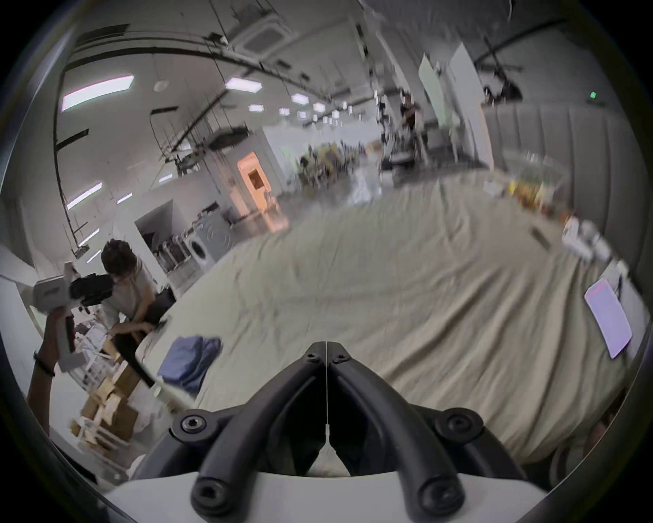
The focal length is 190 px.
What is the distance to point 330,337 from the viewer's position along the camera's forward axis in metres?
0.374

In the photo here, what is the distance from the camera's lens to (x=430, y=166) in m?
3.147

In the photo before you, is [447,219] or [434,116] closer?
[447,219]

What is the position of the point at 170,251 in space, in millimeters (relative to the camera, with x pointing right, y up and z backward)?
(-5493, 369, -5336)

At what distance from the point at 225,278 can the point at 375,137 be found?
6859mm

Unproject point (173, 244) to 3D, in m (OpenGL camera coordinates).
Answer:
(-5.452, 0.592, -5.452)

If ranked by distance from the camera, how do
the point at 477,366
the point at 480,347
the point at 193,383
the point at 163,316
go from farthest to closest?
the point at 163,316
the point at 193,383
the point at 480,347
the point at 477,366

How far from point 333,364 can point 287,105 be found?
8194 mm

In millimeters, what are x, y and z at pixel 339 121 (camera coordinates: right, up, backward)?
(462, 5038, -5755)

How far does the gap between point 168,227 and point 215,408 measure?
7.608 m

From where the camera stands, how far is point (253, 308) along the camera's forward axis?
576 millimetres

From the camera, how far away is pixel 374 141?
577.3 cm

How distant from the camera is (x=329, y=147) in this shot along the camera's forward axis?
605.3 centimetres

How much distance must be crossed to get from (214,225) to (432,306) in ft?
9.916

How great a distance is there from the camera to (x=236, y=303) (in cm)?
64.6

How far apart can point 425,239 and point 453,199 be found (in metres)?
0.316

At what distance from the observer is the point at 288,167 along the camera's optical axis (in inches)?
260.13

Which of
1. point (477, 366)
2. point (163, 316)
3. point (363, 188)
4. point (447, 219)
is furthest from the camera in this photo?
point (363, 188)

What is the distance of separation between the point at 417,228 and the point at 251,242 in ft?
3.719

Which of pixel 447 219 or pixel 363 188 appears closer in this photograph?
pixel 447 219

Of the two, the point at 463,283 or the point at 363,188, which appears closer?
the point at 463,283

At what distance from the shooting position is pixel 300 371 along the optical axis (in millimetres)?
78

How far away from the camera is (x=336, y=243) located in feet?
2.401
